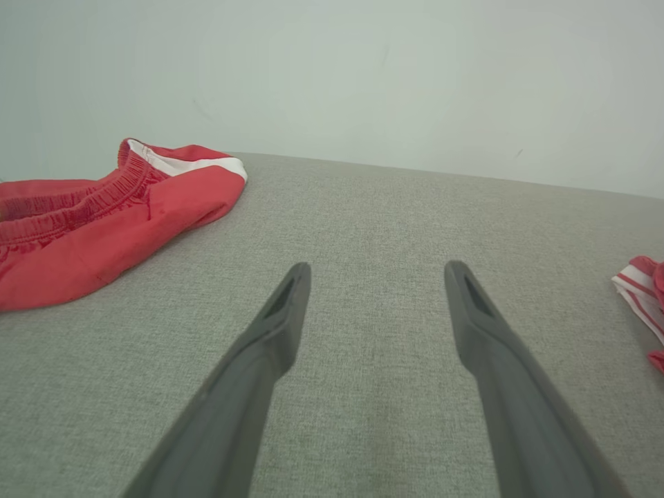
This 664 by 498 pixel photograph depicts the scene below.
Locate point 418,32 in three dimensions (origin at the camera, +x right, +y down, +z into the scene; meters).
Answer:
(0.137, -0.343, 0.517)

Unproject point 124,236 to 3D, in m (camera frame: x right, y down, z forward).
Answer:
(-0.150, -0.009, 0.258)

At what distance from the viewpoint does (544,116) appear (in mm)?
545

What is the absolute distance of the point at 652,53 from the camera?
0.470 m

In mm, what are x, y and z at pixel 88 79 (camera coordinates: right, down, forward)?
(-427, -299, 631)

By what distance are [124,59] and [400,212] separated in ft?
1.905

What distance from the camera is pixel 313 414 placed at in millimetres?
174

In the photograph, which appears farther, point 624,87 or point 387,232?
point 624,87

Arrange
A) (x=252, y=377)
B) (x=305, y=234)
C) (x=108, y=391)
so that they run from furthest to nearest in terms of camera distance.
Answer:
(x=305, y=234) > (x=108, y=391) > (x=252, y=377)

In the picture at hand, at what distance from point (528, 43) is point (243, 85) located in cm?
47.4

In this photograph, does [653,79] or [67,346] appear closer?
[67,346]

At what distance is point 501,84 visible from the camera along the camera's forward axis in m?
0.533

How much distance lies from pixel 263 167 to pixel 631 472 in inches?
17.07

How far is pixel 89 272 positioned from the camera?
0.788ft

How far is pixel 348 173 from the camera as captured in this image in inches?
16.65

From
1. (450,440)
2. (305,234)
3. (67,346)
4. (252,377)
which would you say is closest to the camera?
(252,377)

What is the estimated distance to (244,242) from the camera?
0.285 metres

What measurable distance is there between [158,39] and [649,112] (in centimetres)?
85.1

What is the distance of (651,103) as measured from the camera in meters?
0.503

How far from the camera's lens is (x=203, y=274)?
25.4cm

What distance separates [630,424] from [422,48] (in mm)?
562

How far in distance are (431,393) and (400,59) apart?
1.760 feet

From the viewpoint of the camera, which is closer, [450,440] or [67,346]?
[450,440]
